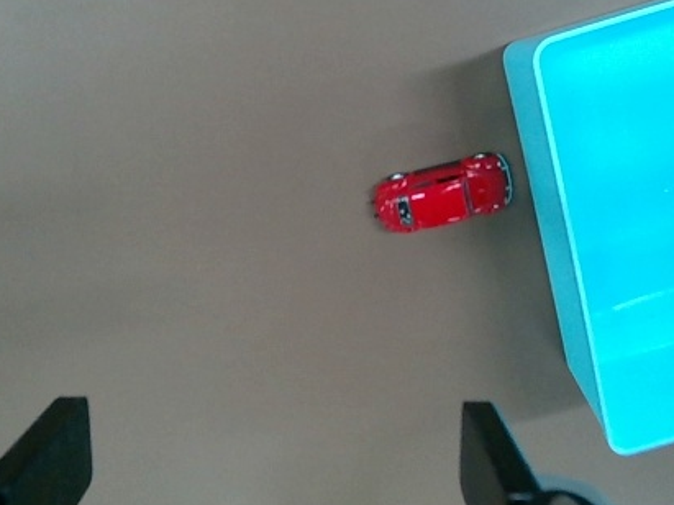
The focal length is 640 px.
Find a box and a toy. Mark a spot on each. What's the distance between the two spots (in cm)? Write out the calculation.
Box: at (648, 199), depth: about 53.0 cm
Toy: at (440, 195), depth: about 49.3 cm
Difference in the image plane: about 18.3 cm
Depth difference = 53.0 - 49.3 = 3.7 cm
Total distance = sqrt(difference in the image plane^2 + depth difference^2) = sqrt(18.3^2 + 3.7^2) = 18.7 cm
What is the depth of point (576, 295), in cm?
45.5
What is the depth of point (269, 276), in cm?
53.8
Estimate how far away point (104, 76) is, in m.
0.488
